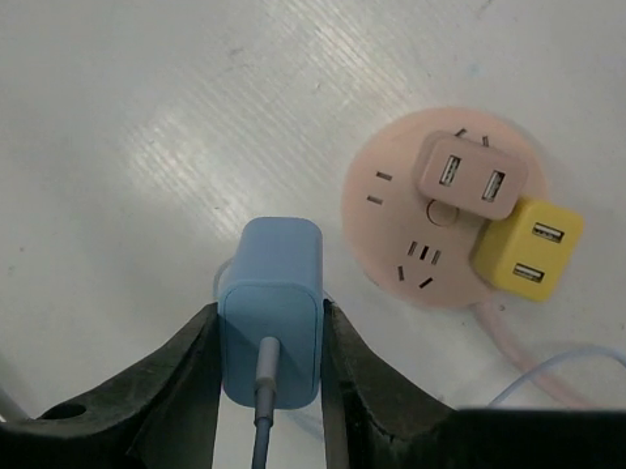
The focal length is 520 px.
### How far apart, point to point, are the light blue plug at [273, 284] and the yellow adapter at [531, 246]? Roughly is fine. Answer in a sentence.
I'd say 5 inches.

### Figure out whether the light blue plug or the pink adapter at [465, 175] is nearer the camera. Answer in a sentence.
The light blue plug is closer.

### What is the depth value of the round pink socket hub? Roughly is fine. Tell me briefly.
Close to 10 inches.

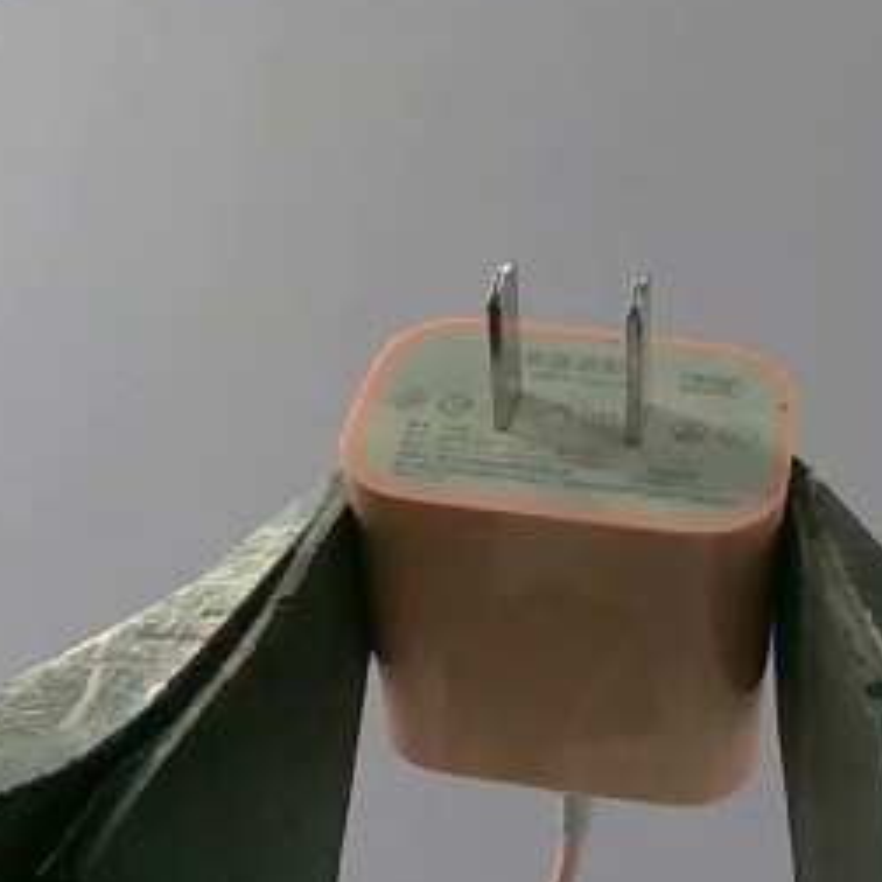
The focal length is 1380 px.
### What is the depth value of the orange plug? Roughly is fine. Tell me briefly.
Close to 5 inches.

